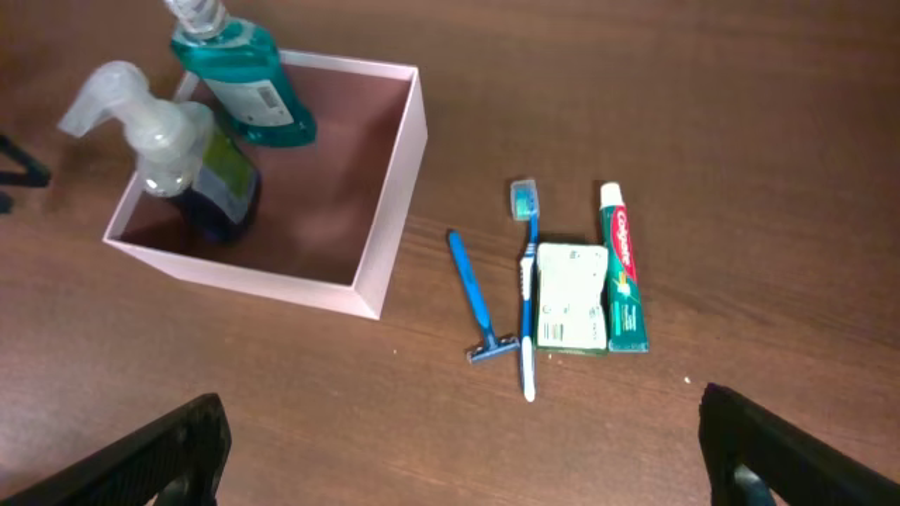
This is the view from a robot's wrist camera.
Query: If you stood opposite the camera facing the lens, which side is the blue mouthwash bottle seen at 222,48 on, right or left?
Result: right
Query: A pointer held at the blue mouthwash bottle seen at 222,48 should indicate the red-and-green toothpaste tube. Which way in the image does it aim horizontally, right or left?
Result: right
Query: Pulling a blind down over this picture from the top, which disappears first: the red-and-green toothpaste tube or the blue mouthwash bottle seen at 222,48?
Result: the blue mouthwash bottle
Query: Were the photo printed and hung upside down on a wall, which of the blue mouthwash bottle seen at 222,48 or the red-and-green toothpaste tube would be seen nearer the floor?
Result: the blue mouthwash bottle
